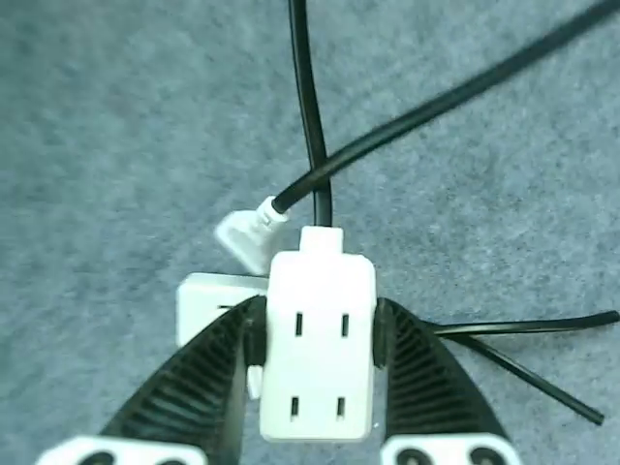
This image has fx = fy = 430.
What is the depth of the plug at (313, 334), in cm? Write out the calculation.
Physical size ≈ 2.9 cm
Edge pixels: (268, 332), (371, 337)
Size in pixels = √((371 - 268)² + (337 - 332)²) = 103 px
Depth = focal length × physical size / size in pixels = 430 × 2.9 / 103 = 12.1 cm
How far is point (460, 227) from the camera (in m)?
0.19
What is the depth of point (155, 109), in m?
0.19
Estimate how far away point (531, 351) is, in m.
0.20
